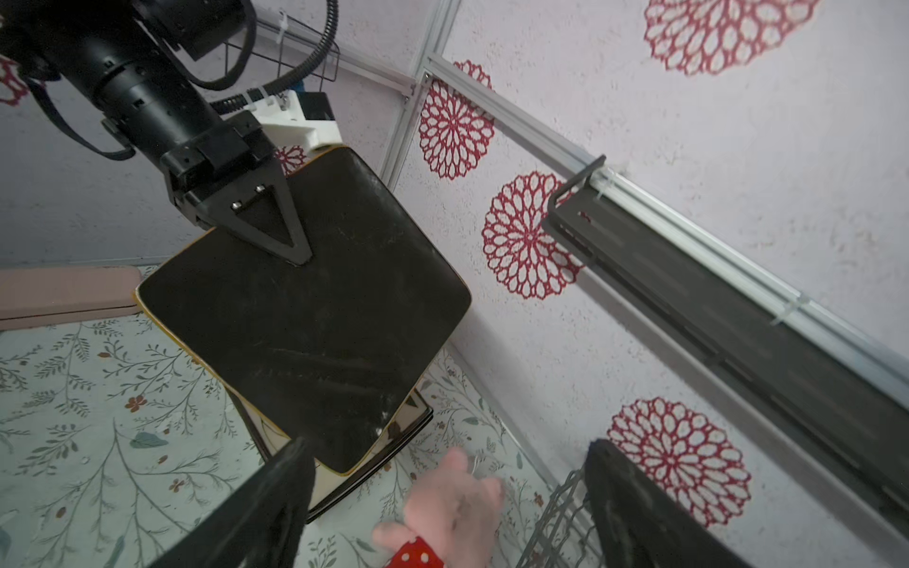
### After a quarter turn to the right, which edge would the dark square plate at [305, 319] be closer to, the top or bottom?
Top.

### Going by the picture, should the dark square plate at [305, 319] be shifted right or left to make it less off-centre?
Right.

